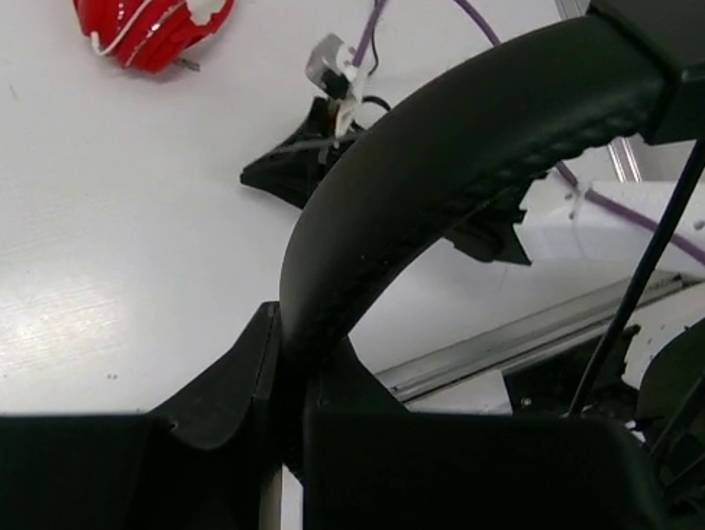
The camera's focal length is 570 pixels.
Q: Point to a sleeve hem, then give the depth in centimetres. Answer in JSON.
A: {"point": null, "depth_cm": null}
Q: Pick the farther one: the surface at 652,38 or the surface at 136,41. Answer in JSON.
A: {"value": "surface at 136,41"}
Q: Can the camera see the padded headband right now? Answer in JSON.
A: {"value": true}
Q: Is the surface at 546,359 more than 120 cm from where the picture was taken? Answer in JSON.
A: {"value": false}
